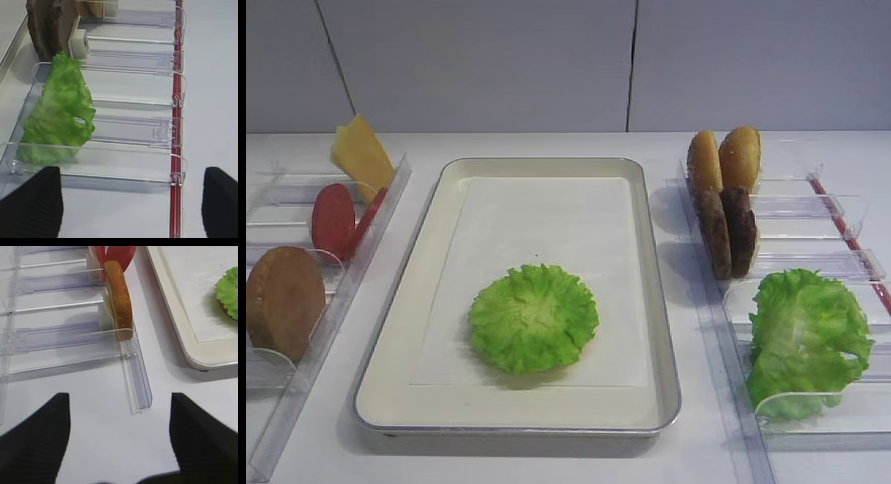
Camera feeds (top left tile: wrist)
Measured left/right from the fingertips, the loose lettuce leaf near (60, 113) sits 6.9cm to the left.
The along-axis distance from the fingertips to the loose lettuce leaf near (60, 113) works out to 16.3cm.
